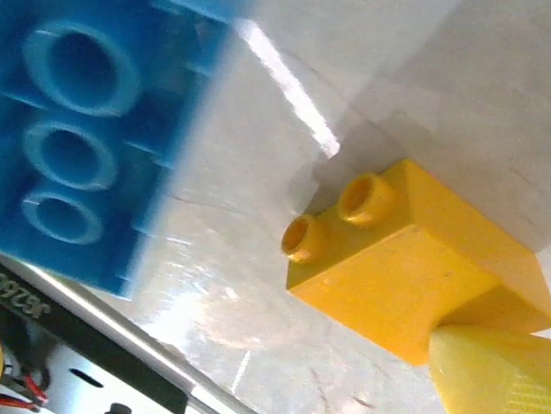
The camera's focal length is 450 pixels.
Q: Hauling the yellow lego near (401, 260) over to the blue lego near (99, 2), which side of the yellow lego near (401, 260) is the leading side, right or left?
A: left
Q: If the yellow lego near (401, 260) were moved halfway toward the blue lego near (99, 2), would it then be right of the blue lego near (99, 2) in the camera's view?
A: yes
